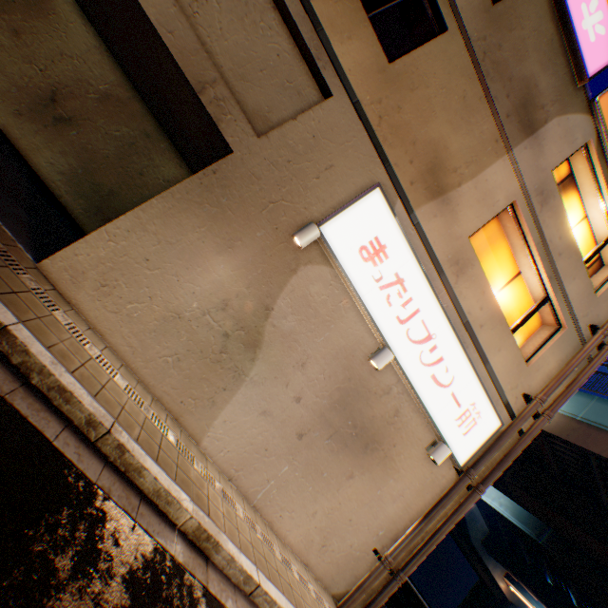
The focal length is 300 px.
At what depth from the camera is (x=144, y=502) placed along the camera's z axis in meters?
3.24

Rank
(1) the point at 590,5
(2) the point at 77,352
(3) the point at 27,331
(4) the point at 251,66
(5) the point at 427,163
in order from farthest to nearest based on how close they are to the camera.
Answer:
(1) the point at 590,5, (5) the point at 427,163, (4) the point at 251,66, (2) the point at 77,352, (3) the point at 27,331

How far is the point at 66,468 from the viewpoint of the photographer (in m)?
2.63

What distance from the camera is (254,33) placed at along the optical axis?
16.9ft

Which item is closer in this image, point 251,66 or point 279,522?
point 251,66

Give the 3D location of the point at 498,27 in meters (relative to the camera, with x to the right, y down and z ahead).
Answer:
(4.12, -5.87, 6.44)

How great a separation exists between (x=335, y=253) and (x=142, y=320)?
333 cm

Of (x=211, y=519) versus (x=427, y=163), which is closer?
(x=211, y=519)

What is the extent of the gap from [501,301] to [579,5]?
683cm

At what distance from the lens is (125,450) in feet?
10.6

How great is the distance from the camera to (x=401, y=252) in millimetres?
5832

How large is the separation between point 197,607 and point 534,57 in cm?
1120

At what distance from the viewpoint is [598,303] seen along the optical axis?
326 inches

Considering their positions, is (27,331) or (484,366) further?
(484,366)

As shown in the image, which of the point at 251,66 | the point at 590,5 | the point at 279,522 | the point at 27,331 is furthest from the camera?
the point at 590,5

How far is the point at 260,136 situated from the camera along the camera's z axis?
5.31m

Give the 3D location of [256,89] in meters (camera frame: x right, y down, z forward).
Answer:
(-0.81, -3.69, 5.23)

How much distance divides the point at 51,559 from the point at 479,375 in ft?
25.1

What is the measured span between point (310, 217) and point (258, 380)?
304 cm

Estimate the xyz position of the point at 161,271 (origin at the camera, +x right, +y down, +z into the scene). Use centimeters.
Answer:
(-222, -51, 471)

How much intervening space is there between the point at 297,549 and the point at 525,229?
856 centimetres

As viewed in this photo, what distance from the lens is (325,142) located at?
5.41 m

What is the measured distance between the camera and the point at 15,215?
185 inches
